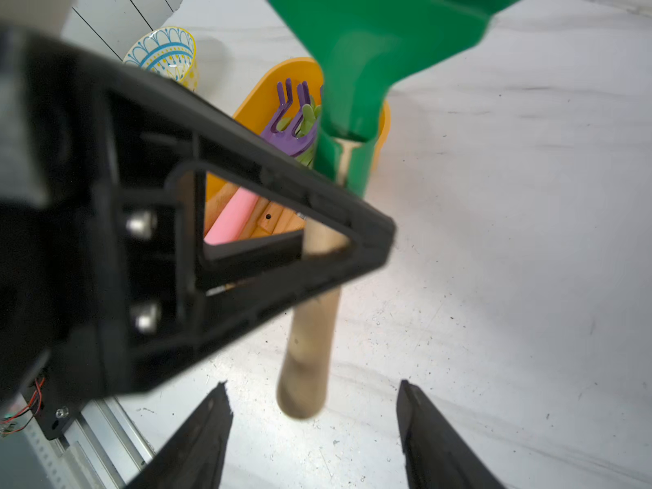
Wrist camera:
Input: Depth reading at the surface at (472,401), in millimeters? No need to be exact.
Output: Approximately 259 millimetres.
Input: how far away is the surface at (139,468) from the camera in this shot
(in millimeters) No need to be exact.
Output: The camera is 293 millimetres from the surface at (139,468).
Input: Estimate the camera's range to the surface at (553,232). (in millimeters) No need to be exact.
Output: 286 millimetres.
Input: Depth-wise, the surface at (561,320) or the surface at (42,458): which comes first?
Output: Pretty sure it's the surface at (561,320).
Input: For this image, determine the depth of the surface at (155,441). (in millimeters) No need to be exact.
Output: I'd estimate 296 millimetres.
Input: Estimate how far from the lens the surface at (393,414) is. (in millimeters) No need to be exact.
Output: It's 266 millimetres away.
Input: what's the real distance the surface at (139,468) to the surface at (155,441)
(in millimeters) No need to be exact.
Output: Straight line: 30 millimetres.
